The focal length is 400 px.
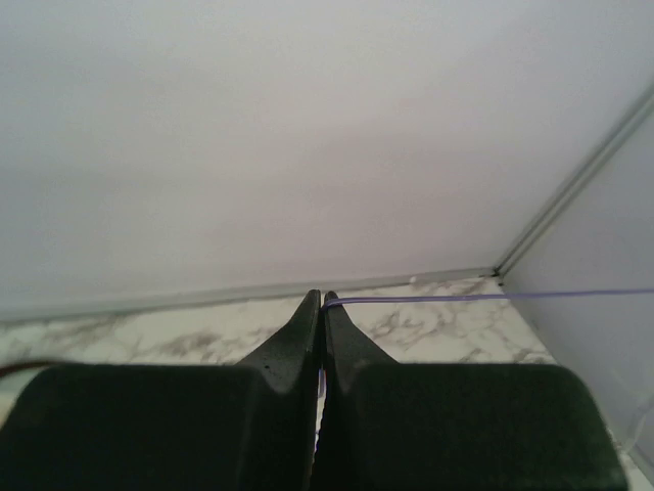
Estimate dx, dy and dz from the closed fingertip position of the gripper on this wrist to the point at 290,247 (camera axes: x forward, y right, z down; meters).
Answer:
(0.576, -0.059, -0.018)

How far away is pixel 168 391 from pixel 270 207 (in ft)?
2.03

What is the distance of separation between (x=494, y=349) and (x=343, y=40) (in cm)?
65.1

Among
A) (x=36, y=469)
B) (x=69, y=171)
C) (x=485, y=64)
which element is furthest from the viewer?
(x=485, y=64)

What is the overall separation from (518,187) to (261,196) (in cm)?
54.5

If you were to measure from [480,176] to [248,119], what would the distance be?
46.4cm

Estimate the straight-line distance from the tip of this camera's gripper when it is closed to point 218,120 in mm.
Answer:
422

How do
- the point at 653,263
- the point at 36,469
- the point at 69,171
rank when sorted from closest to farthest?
1. the point at 36,469
2. the point at 69,171
3. the point at 653,263

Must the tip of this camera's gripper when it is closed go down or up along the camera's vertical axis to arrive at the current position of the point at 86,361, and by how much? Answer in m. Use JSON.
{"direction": "down", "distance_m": 0.144}

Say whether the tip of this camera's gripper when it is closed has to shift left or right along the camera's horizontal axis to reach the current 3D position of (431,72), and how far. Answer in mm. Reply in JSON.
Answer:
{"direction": "right", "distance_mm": 153}

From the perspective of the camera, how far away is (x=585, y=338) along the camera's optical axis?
0.87 metres

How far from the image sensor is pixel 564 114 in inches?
28.02

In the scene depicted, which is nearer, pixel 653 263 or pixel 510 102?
pixel 510 102

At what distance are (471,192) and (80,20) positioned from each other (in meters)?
0.67

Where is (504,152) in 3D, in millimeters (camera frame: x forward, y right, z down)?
(735, 328, -173)

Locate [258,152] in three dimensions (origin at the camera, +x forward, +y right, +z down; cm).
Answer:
(56.1, -9.6, -13.2)

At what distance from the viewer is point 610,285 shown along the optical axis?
81.6 cm

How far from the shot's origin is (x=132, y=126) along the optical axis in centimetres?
47.9

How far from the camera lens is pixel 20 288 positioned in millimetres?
587

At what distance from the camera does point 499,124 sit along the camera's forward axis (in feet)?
2.22

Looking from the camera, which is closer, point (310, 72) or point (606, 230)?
point (310, 72)

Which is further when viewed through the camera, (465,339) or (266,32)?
(465,339)

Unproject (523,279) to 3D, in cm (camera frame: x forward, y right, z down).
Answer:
(100.0, 49.5, 8.3)

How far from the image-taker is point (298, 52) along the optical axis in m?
0.48

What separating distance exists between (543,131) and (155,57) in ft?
2.14

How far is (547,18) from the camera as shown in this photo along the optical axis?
55.4 cm

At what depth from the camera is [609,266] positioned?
0.82 metres
